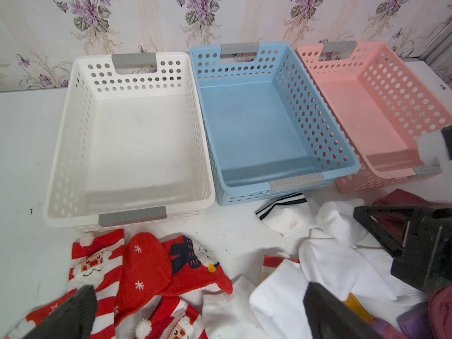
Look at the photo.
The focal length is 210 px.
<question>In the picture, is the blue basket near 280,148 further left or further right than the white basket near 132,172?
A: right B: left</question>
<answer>A</answer>
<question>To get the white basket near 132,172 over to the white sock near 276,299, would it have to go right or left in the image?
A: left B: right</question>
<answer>B</answer>
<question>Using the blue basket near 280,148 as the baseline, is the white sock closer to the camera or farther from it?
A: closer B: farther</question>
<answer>A</answer>
